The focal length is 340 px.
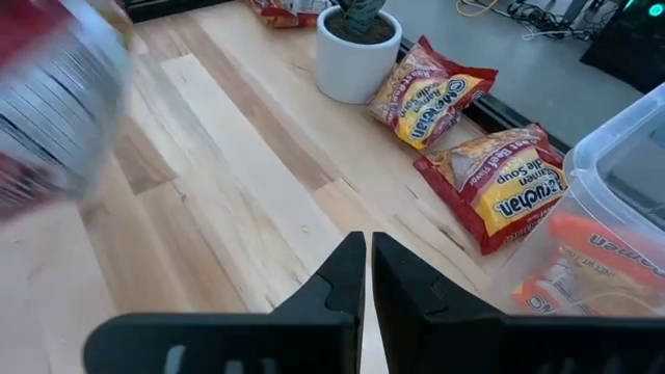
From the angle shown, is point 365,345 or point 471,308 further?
point 365,345

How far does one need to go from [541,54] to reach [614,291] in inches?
109.43

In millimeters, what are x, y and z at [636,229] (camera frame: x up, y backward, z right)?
(-17, -139, 124)

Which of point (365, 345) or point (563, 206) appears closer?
point (563, 206)

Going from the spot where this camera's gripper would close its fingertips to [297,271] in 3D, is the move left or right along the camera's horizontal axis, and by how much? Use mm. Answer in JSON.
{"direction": "left", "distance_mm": 44}

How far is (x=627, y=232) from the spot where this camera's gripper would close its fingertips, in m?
0.116

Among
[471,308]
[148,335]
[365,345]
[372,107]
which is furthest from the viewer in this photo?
[372,107]

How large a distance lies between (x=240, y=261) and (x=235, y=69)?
0.277 meters

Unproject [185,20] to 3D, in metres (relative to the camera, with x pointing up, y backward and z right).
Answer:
(0.255, -0.507, -0.234)

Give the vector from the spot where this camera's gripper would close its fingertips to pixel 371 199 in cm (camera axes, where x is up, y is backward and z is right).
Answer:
(0.7, -21.8, 2.1)

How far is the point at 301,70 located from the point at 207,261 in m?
0.286

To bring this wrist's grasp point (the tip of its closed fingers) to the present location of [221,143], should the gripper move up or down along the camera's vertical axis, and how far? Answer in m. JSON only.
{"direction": "up", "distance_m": 0.066}

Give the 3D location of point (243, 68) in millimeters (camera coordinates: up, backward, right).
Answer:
(159, -443, -126)

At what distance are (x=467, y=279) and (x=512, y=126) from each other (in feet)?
0.684

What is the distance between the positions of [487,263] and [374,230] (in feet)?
0.338

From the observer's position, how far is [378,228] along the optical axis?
30.7 centimetres

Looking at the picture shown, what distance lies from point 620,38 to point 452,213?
8.899 ft

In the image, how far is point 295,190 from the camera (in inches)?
12.86

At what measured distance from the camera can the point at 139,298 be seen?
0.823ft

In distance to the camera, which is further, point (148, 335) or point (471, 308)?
point (471, 308)

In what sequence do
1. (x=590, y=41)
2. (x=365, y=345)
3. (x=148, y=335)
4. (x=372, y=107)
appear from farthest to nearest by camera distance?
(x=590, y=41) > (x=372, y=107) > (x=365, y=345) > (x=148, y=335)

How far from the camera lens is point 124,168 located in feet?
1.066

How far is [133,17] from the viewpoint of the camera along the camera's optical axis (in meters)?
0.488

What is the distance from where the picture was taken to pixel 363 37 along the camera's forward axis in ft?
1.250

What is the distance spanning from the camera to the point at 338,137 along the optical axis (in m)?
0.377

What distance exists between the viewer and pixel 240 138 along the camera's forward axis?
0.363 m

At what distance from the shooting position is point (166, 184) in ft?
1.044
